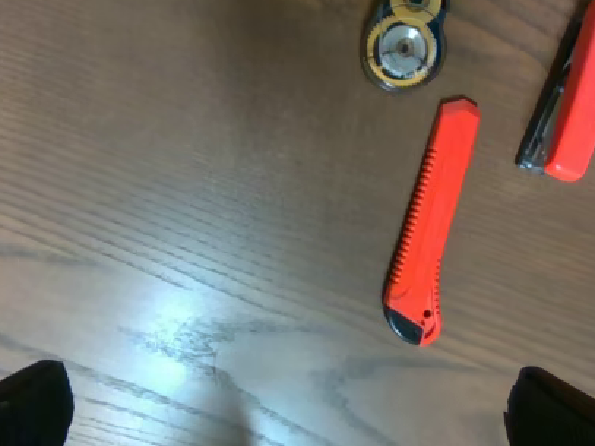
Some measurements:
What's the remaining forward stroke to the red cutter at <411, 293>? A rough figure will do. Answer: 16 centimeters along the approach axis.
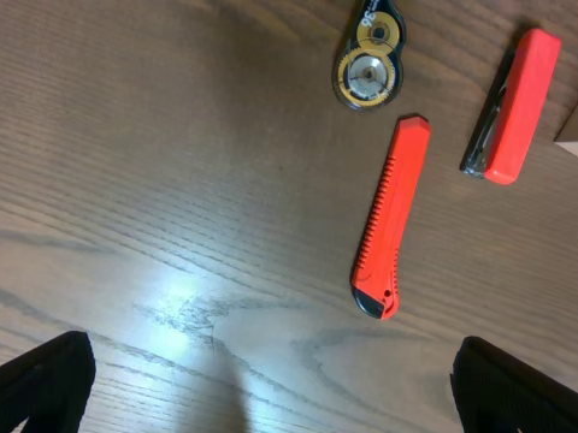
What's the remaining forward stroke to the red cutter at <373, 278>? A rough figure will do. Answer: 16 centimeters along the approach axis.
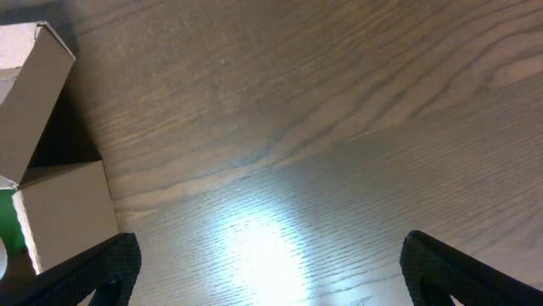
What's the remaining forward stroke to the small brown cardboard container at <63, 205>? A rough figure will do. Answer: 12 centimeters along the approach axis.
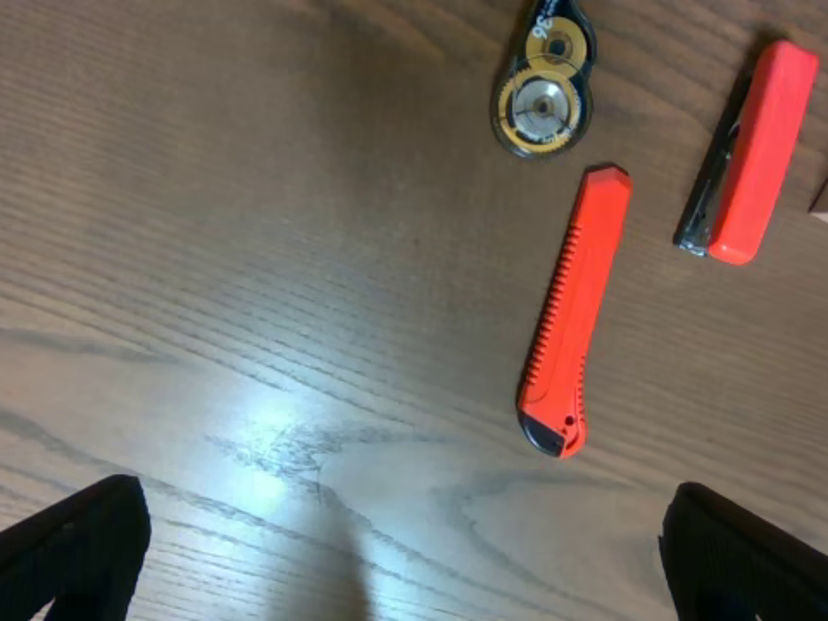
What's the remaining forward stroke to the red cutter at <549, 399>? A rough figure will do. Answer: 16 centimeters along the approach axis.
